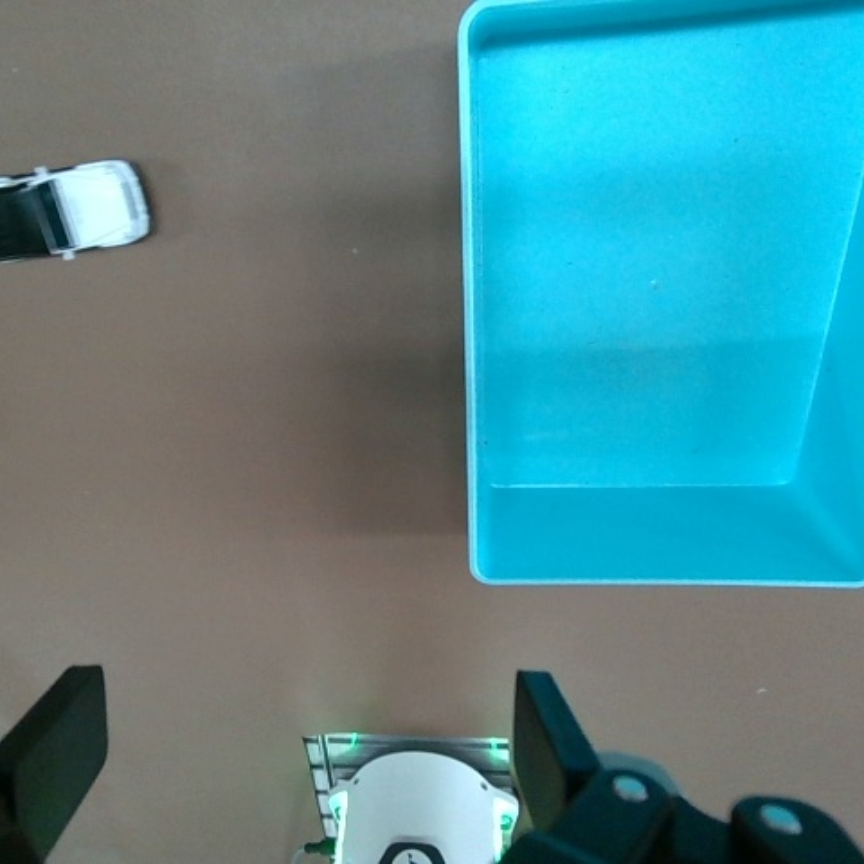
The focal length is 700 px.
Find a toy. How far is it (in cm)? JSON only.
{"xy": [44, 211], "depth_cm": 43.5}
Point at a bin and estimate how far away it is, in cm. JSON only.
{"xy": [648, 540], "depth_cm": 45.4}
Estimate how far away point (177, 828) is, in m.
0.778
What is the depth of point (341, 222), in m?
0.449
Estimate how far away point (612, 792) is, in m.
0.104
